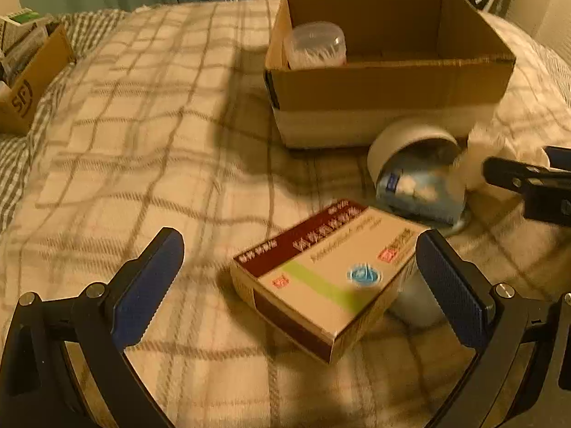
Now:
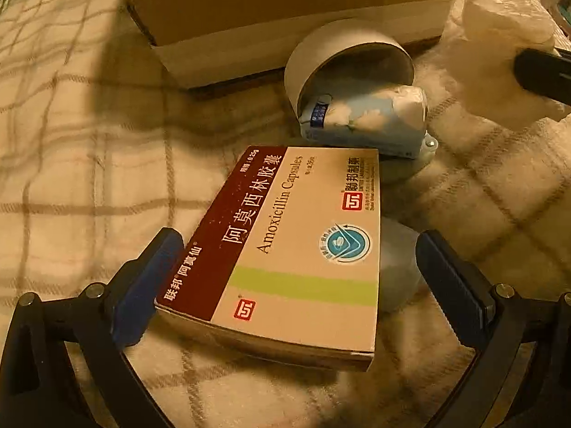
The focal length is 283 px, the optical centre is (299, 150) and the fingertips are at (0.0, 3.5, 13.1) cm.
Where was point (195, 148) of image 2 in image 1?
[290, 192]
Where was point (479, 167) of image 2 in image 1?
[498, 232]
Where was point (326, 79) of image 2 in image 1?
[399, 157]
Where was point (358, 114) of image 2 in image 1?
[420, 187]
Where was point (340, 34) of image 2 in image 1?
[413, 128]
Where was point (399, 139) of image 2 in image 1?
[446, 208]
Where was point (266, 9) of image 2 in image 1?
[364, 103]
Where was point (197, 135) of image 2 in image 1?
[292, 184]
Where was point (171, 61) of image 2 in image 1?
[283, 124]
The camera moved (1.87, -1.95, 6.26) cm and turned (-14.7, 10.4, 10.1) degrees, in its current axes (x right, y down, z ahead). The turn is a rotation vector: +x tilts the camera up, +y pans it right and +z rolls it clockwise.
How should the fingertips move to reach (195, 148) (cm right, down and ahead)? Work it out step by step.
Match in image 1: (290, 192)
Lens distortion: too large to triangulate
Estimated depth ≈ 17.8 cm
Right of the camera ≈ -6.8 cm
Down from the camera ≈ -0.2 cm
From the fingertips = (right, down, depth) − fingertips = (-6.8, -0.2, 17.8) − (0.0, 3.5, 13.1) = (-6.8, -3.7, 4.7) cm
Between the fingers? no
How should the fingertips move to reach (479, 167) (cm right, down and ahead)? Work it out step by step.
Match in image 1: (498, 232)
Lens distortion: too large to triangulate
Estimated depth ≈ 14.0 cm
Right of the camera ≈ 10.5 cm
Down from the camera ≈ 1.0 cm
From the fingertips = (right, down, depth) − fingertips = (10.5, 1.0, 14.0) − (0.0, 3.5, 13.1) = (10.5, -2.5, 0.9) cm
Between the fingers? no
